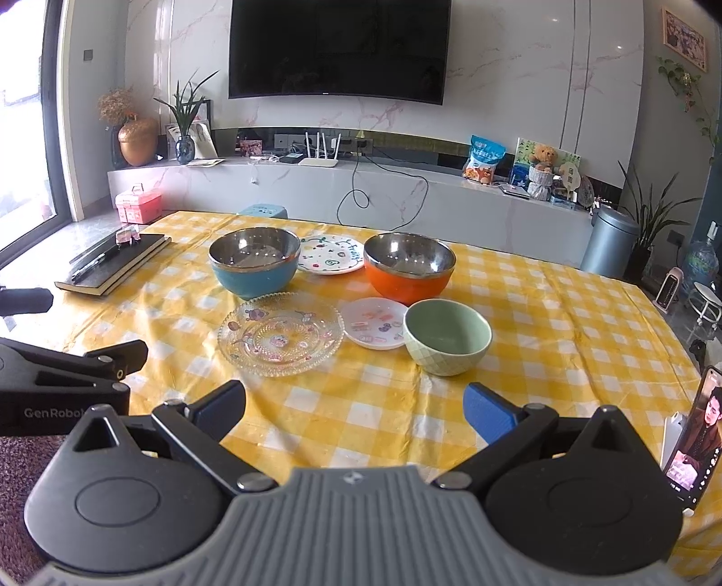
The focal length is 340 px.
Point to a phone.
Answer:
(695,433)

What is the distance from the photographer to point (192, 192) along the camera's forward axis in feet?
5.708

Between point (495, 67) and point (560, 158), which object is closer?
point (495, 67)

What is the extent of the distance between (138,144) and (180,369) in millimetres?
2109

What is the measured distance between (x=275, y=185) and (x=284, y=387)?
1507 millimetres

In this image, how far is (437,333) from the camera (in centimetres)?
38.5

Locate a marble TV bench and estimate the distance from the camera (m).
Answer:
(391, 194), 1.544 m

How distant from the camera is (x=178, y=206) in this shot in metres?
1.800

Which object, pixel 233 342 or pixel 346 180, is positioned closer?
pixel 233 342

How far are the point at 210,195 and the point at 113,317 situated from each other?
1542 millimetres

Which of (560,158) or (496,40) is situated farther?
(560,158)

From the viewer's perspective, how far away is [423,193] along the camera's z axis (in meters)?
1.511

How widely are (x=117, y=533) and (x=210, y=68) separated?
7.300 ft

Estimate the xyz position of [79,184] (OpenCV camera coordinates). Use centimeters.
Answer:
(-195.6, -84.3, 168.1)

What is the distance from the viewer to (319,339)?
0.403 m

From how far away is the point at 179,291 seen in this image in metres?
0.468

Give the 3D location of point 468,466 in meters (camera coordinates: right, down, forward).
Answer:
(0.023, 0.034, 0.061)

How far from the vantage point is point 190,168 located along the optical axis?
167.1cm

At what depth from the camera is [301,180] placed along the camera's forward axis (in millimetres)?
1594

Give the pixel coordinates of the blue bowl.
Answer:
[254,263]
